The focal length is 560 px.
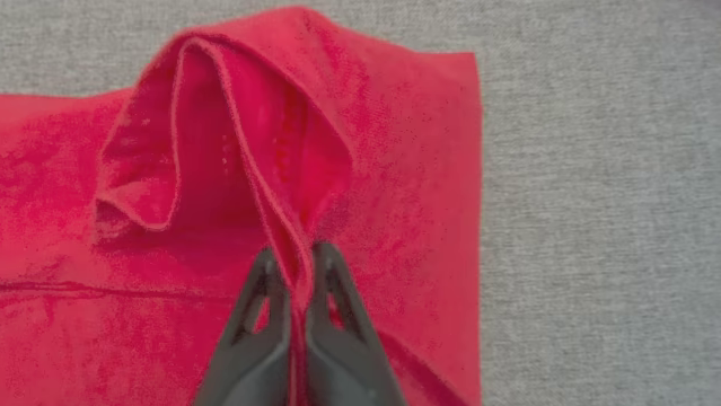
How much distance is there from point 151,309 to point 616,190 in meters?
0.144

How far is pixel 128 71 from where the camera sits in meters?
0.167

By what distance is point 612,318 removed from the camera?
0.175 m

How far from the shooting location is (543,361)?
0.170 meters

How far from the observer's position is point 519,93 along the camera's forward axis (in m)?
0.184

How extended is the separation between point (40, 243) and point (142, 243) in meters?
0.032

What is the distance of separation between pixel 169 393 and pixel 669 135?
0.560ft

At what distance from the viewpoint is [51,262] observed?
14.9cm

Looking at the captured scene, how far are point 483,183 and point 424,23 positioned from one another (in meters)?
0.055

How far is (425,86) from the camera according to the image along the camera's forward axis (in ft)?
0.565

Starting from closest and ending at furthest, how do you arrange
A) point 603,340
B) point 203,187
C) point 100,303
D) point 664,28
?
1. point 203,187
2. point 100,303
3. point 603,340
4. point 664,28

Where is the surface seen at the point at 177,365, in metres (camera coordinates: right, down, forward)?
(-0.052, 0.047, 0.152)

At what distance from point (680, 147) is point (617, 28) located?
0.043 m

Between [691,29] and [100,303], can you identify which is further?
[691,29]

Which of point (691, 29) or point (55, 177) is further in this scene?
point (691, 29)

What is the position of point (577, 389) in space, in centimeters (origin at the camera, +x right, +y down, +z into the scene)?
(6.1, 5.4, 17.0)

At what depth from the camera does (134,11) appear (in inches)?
6.77

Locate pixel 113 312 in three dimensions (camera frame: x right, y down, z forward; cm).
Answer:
(-7.1, 3.2, 15.1)

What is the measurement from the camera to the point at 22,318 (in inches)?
5.79

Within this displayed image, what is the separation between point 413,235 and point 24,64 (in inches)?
5.24

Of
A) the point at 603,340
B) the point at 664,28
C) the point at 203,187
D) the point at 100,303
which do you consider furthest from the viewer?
the point at 664,28

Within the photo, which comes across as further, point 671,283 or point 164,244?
point 671,283

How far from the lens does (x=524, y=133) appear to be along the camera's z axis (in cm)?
18.2
